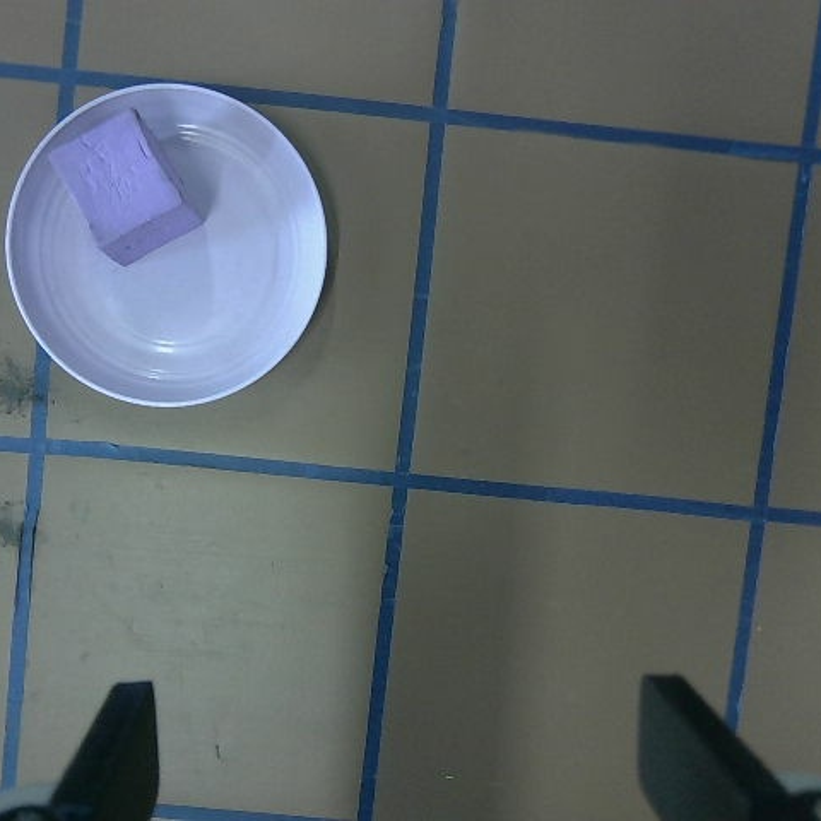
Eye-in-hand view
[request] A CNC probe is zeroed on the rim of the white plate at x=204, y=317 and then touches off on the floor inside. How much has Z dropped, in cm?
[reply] 2.1cm
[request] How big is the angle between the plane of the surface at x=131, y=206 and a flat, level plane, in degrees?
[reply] 2°
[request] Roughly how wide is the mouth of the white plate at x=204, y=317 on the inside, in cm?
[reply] 18.9cm
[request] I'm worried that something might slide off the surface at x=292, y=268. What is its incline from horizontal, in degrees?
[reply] 27°
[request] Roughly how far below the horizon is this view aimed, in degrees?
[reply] 83°
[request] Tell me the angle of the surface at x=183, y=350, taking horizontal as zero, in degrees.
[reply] 10°
